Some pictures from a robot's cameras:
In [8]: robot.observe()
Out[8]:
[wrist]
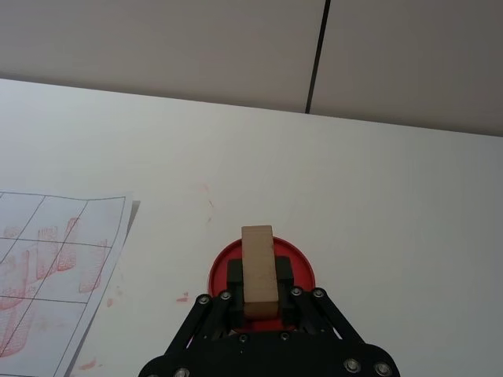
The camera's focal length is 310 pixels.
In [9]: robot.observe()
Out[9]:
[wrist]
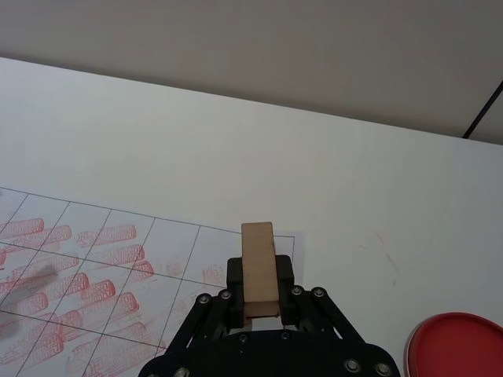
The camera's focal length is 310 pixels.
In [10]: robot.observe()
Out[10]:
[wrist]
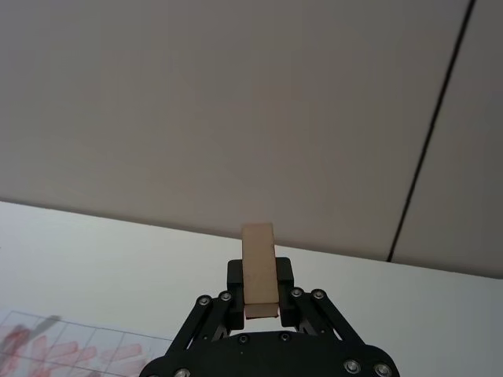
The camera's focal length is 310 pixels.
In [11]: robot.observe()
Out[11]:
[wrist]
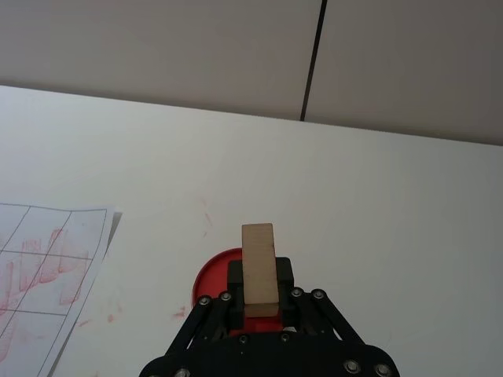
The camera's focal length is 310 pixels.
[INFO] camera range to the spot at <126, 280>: 8.8 inches
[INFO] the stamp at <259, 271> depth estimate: 6.5 inches
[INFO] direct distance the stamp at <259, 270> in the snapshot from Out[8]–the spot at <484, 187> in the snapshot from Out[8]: 9.2 inches
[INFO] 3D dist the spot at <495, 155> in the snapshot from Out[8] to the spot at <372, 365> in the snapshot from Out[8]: 11.4 inches
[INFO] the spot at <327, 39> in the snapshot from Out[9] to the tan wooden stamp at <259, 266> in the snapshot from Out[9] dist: 7.7 inches
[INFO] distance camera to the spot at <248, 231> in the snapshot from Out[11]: 7.0 inches
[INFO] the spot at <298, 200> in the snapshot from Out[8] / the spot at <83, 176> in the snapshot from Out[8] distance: 7.2 inches
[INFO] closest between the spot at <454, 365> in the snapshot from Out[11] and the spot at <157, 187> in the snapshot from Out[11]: the spot at <454, 365> in the snapshot from Out[11]
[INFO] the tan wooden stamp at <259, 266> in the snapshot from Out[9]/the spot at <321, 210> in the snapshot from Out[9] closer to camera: the tan wooden stamp at <259, 266> in the snapshot from Out[9]
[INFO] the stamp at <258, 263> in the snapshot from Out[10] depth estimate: 6.5 inches
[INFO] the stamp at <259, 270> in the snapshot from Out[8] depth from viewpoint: 6.5 inches
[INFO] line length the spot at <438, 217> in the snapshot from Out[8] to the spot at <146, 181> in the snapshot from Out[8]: 9.6 inches
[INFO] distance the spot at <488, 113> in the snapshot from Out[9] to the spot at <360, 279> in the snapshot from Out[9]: 7.7 inches
